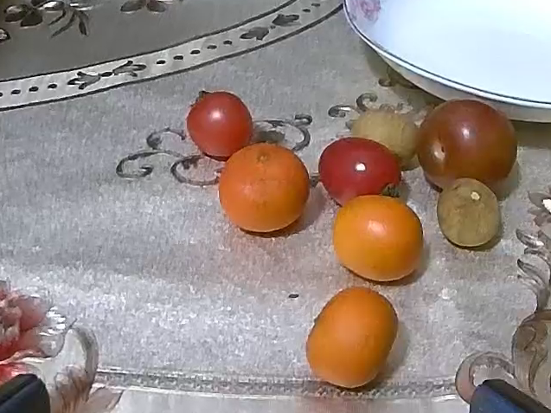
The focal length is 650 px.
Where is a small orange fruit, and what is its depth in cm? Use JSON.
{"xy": [352, 333], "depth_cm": 18.7}
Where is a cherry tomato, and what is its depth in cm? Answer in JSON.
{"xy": [218, 122], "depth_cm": 27.2}
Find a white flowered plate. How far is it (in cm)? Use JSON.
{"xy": [521, 32], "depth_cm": 35.0}
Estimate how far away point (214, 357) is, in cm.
20.9
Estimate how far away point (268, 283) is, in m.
0.233
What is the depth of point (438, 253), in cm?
24.1
